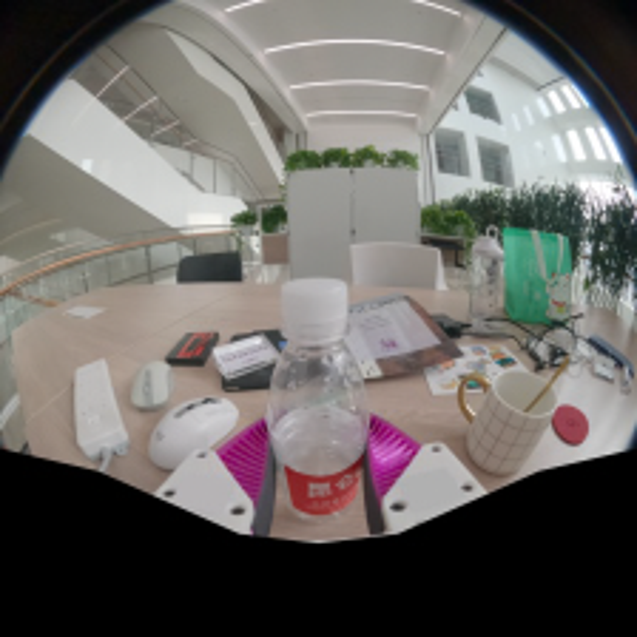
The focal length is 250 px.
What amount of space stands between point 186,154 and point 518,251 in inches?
193.07

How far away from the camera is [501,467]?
144mm

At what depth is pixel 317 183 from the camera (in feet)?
8.310

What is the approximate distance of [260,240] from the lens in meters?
2.943

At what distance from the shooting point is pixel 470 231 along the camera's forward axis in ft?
8.507

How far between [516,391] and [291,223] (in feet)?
9.377

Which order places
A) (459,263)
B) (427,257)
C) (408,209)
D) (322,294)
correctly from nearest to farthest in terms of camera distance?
(322,294)
(427,257)
(408,209)
(459,263)

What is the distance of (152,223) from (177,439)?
350.7 centimetres

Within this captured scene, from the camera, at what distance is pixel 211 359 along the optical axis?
0.391m

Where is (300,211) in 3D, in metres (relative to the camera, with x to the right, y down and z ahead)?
(-0.231, -1.211, 2.679)

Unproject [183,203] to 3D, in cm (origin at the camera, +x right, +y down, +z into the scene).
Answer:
(-212.5, -176.9, 313.5)

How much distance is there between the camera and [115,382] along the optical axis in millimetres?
294

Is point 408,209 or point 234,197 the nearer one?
point 408,209

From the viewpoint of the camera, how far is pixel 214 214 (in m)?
4.041

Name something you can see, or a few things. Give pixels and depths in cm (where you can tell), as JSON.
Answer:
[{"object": "wallet", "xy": [191, 348], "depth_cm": 40.0}, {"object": "small box", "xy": [248, 359], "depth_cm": 35.9}, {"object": "mug", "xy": [513, 419], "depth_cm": 13.9}, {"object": "remote", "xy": [100, 416]}, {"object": "table", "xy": [72, 336]}, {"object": "bottle", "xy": [317, 399], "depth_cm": 9.7}]

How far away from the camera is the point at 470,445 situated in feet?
0.607

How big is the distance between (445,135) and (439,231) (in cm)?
515.2

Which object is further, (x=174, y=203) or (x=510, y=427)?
(x=174, y=203)
